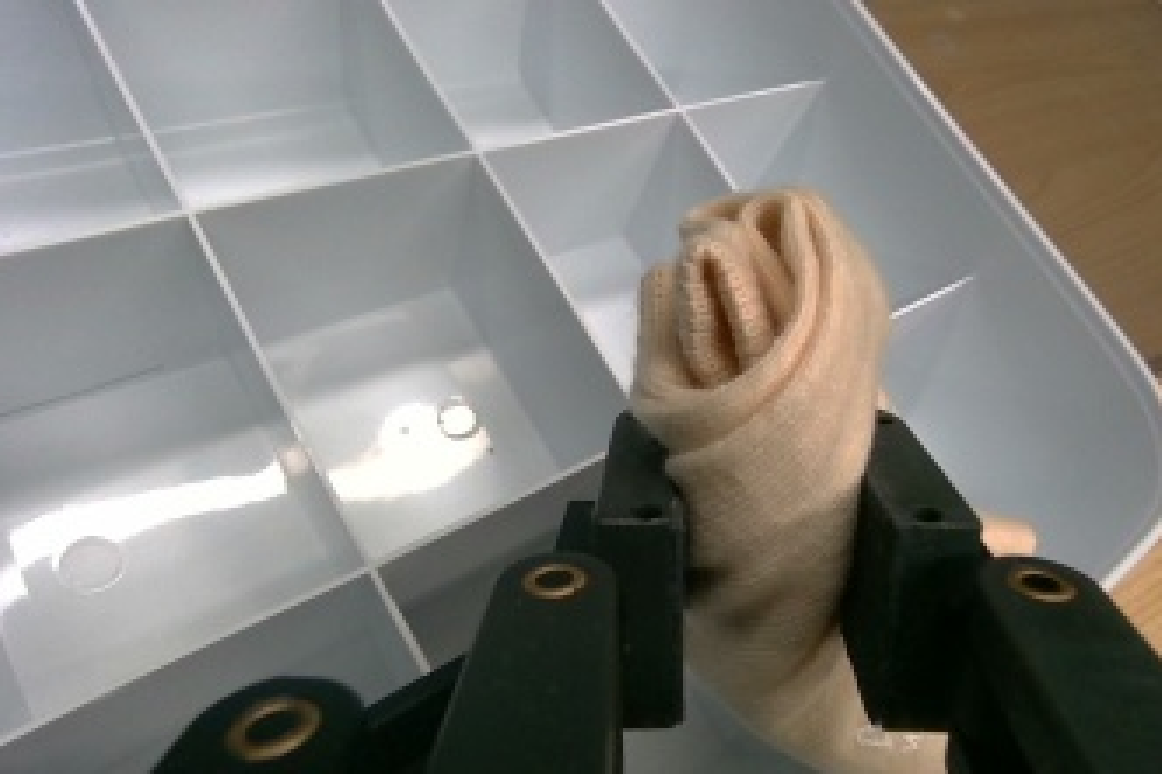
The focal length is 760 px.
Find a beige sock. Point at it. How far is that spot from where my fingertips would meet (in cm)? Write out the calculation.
Where the fingertips would meet: at (748, 464), depth ~ 11.2 cm
Beige sock: at (764, 327), depth ~ 8.4 cm
Ahead = object depth - fingertip depth = 8.4 - 11.2 = -2.8 cm
Right of the fingertips ~ -0.1 cm
Down from the fingertips ~ -1.7 cm
Distance = sqrt(ahead**2 + right**2 + down**2) = sqrt((-2.8)**2 + (-0.1)**2 + (-1.7)**2) = 3.3 cm
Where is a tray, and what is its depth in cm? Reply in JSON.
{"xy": [309, 211], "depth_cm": 16.1}
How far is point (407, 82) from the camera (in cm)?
18.8
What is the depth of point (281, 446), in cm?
17.3
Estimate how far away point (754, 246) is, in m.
0.087
